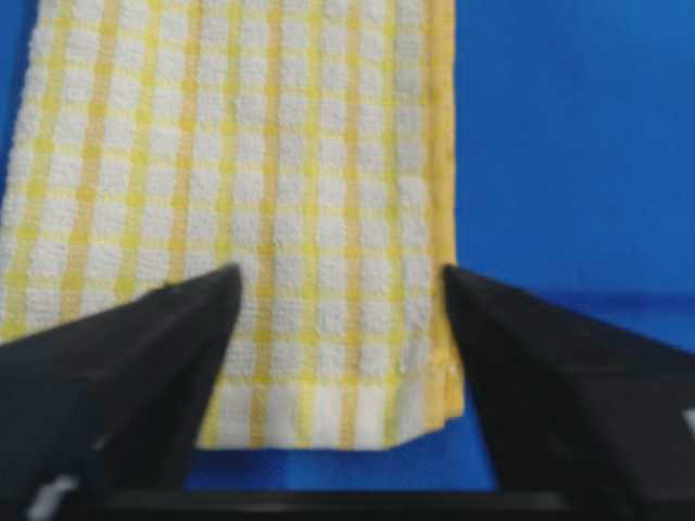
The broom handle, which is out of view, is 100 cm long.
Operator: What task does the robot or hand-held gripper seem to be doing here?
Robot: It seems to be handling a cloth, perhaps to fold it or pick it up.
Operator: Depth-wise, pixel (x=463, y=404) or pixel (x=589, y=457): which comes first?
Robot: Pixel (x=589, y=457).
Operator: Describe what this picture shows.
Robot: A white towel with a yellow and orange checked pattern lies on a blue surface, with two dark gripper fingers in the foreground.
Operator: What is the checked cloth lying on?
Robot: It is lying on a blue surface.
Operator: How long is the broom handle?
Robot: 100 cm
